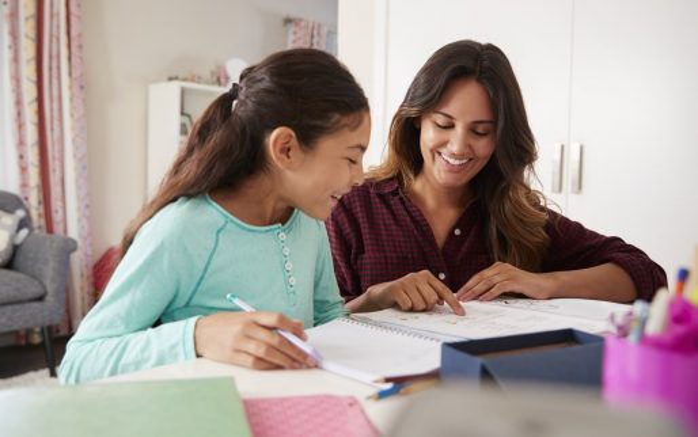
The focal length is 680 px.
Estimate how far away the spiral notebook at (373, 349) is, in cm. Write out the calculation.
Edges: (306, 332), (439, 367)
True span parallel to the image plane ≈ 17.7 cm
Span in the image = sqrt((439 - 306)^2 + (367 - 332)^2) = 138 px
Distance from the camera = focal length * true span / span in the image = 680 * 17.7 / 138 = 87.2 cm
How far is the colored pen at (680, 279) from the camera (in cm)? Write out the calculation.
Edges: (683, 266), (678, 295)
True span parallel to the image plane ≈ 2.2 cm
Span in the image = sqrt((683 - 678)^2 + (295 - 266)^2) = 29 px
Distance from the camera = focal length * true span / span in the image = 680 * 2.2 / 29 = 51.6 cm
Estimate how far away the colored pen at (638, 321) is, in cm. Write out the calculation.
Edges: (643, 300), (633, 342)
True span parallel to the image plane ≈ 2.9 cm
Span in the image = sqrt((643 - 633)^2 + (342 - 300)^2) = 43 px
Distance from the camera = focal length * true span / span in the image = 680 * 2.9 / 43 = 45.9 cm
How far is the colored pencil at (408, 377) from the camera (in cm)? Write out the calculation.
Edges: (384, 381), (439, 372)
True span parallel to the image plane ≈ 5.9 cm
Span in the image = sqrt((439 - 384)^2 + (381 - 372)^2) = 56 px
Distance from the camera = focal length * true span / span in the image = 680 * 5.9 / 56 = 71.6 cm
